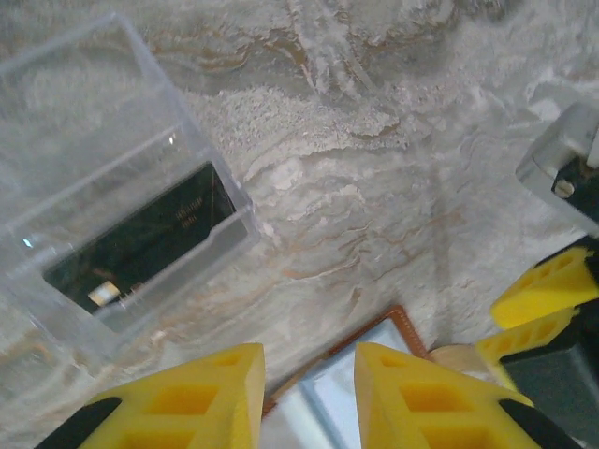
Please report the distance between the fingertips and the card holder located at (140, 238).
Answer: 11.2cm
